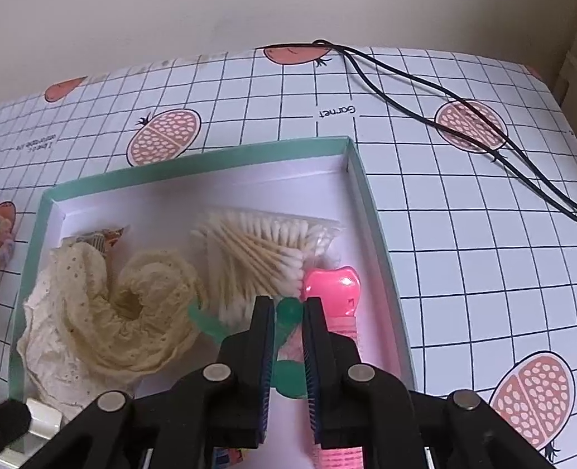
The range from the camera to the point at x=174, y=276 is 160mm.
The point at x=227, y=169 has a depth from the camera of 222mm.
The point at x=523, y=34 is farther from the camera than the point at x=350, y=468 by 167mm.
In camera coordinates, the point at x=76, y=360 has a depth of 134mm.
The distance from the camera to the point at x=243, y=407 is 71mm.
From the viewpoint of this photo, the point at x=455, y=73 is 276mm away.
